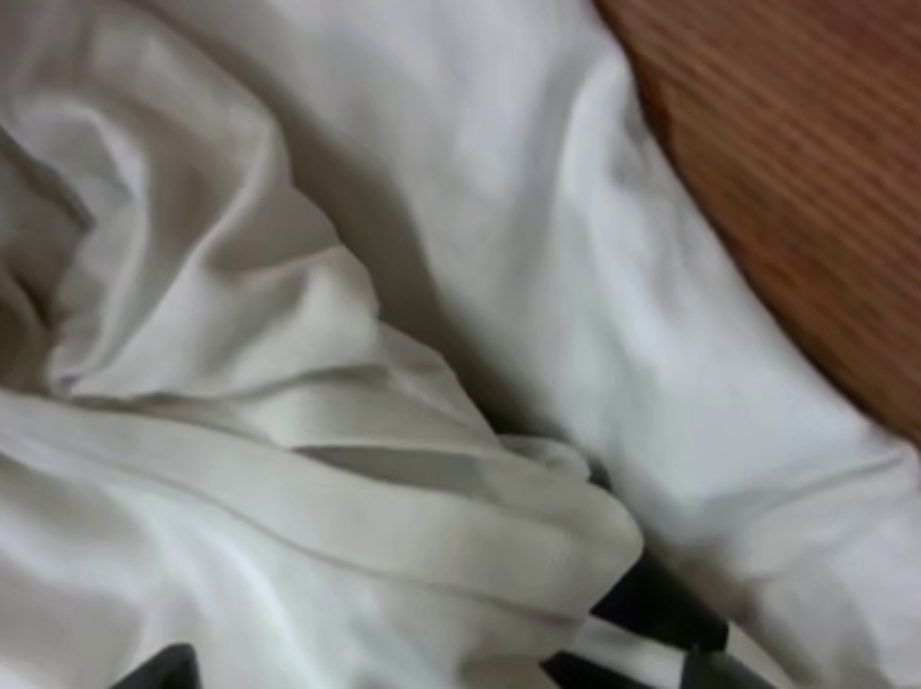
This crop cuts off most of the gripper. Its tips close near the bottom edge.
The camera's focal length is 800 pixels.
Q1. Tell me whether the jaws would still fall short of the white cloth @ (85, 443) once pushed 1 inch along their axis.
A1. Yes

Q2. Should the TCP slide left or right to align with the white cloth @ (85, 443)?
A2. left

